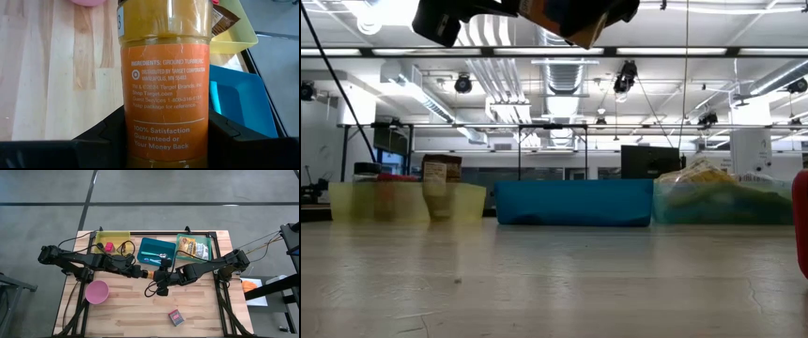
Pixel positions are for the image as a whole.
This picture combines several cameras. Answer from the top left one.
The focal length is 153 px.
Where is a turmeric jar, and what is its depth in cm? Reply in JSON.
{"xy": [163, 70], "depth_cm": 6.2}
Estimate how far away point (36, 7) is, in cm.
34.4
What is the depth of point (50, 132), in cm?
26.3
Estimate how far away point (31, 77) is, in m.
0.286
